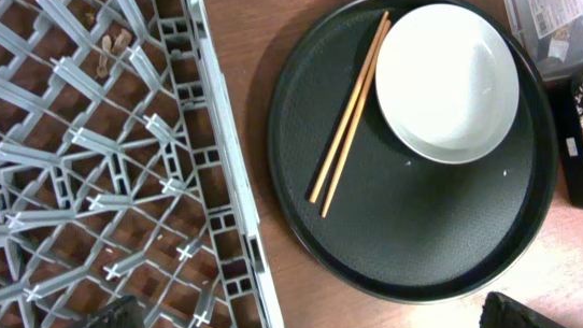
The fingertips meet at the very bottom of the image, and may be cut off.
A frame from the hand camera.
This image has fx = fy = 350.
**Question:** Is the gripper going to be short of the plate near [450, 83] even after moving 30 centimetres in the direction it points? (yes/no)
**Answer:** Yes.

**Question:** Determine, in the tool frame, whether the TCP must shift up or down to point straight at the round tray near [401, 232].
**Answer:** In the end effector's frame, the vertical direction toward the round tray near [401, 232] is down.

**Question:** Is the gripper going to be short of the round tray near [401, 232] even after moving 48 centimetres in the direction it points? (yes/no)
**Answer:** No.

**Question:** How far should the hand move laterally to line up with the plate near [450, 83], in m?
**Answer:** 0.165 metres to the right to line up with the plate near [450, 83].

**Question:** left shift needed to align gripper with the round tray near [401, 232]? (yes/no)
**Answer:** No.

